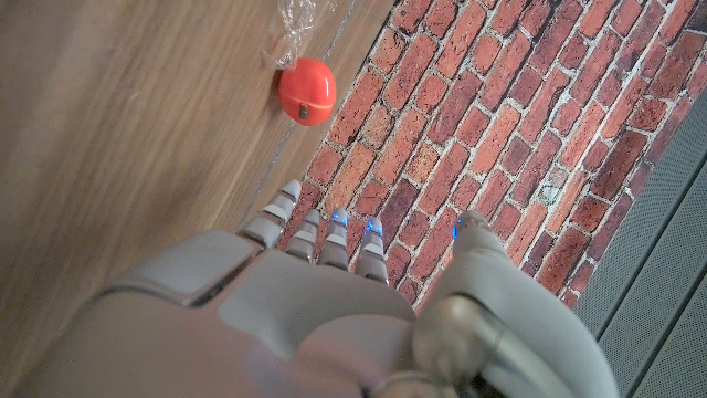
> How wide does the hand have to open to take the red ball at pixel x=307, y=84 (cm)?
5.4
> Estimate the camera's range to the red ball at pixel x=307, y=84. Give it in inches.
9.0
